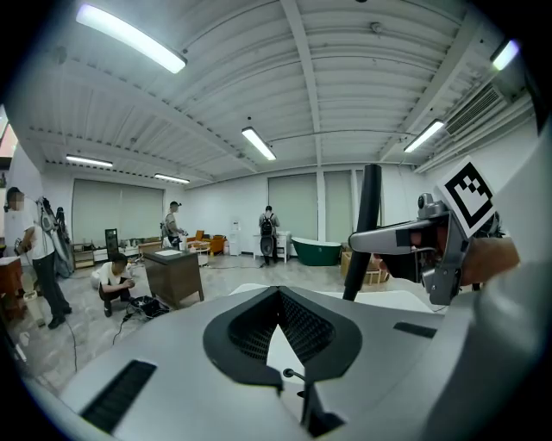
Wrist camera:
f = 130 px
How far away does the spot at pixel [223, 232] sit from the point where this was shot?
About 15.7 feet
Please compute the straight-line distance between the spot at pixel [300, 201] and the spot at pixel [223, 232].
About 10.1 feet
Tell me how much more distant the spot at pixel [228, 203] is than the spot at pixel [262, 102].
About 10.3 feet
In this photo, does the spot at pixel [331, 170] lie less than 8.6 feet from the point the shot was taken from? Write 1 for yes and 0 for no.
0
Please compare the spot at pixel [220, 229] and the spot at pixel [300, 201] and say which is nearer to the camera.
The spot at pixel [300, 201]
The spot at pixel [220, 229] from the spot at pixel [262, 102], distance?
About 14.4 feet
